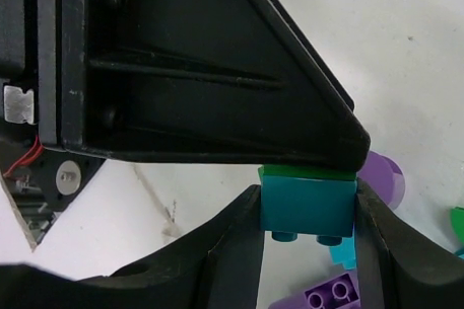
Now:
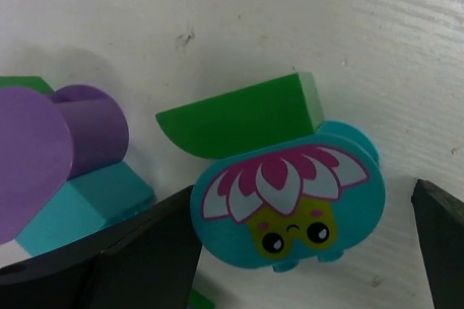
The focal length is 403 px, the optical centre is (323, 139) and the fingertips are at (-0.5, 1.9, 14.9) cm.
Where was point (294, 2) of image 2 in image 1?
out of view
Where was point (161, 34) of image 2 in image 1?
[455, 155]
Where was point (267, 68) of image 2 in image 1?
out of view
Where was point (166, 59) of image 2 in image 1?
[450, 169]
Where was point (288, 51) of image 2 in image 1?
out of view
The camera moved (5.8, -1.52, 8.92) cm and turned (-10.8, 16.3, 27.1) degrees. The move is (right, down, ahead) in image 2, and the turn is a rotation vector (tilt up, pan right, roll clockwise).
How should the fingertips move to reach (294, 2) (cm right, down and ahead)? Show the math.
Match in image 1: out of view, so can't triangulate
Depth ≈ 14.6 cm
Right of the camera = (x - centre x) * depth / focal length = (294 - 323) * 14.6 / 403 = -1.1 cm
Down from the camera = (y - centre y) * depth / focal length = (2 - 139) * 14.6 / 403 = -5.0 cm
From the fingertips = (right, down, depth) - fingertips = (-1.1, -5.0, 14.6) - (-0.5, 1.9, 14.9) = (-0.6, -6.9, -0.3) cm
Between the fingers? no
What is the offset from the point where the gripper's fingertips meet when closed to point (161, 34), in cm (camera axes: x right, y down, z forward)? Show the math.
Match in image 1: (455, 155)
Lens distortion: small
Without the rotation = (455, 155) rotated by (10.8, -16.3, -27.1) degrees = (317, 48)
Shift in x = 317 - 161 = 156 px
Pixels from centre = 317 - 323 = -6 px
Depth = (focal length * move right - pixels from centre * move ahead) / shift = (403 * 5.8 - (-6) * 8.92) / 156 = (2337.4 - (-53.52)) / 156 = 2390.92 / 156 = 15.3 cm
Right of the camera = (x - centre x) * depth / focal length = (161 - 323) * 15.3 / 403 = -6.2 cm
Down from the camera = (y - centre y) * depth / focal length = (34 - 139) * 15.3 / 403 = -4.0 cm
From the fingertips = (right, down, depth) - fingertips = (-6.2, -4.0, 15.3) - (-0.5, 1.9, 14.9) = (-5.7, -5.9, 0.4) cm
Between the fingers? no
